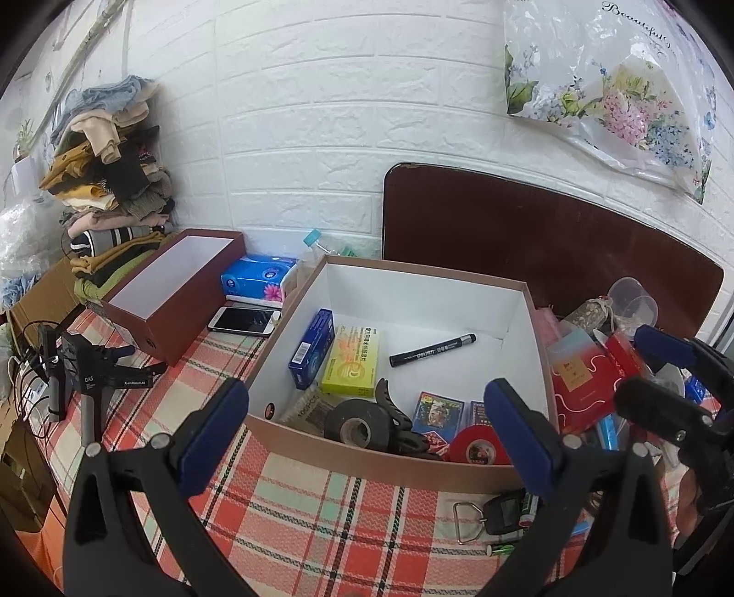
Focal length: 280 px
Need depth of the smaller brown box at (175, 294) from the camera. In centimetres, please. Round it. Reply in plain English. Looks like 36 centimeters.
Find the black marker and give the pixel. (432, 350)
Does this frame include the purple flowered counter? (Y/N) N
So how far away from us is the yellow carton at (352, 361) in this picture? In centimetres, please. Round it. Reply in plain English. Close to 36 centimeters.
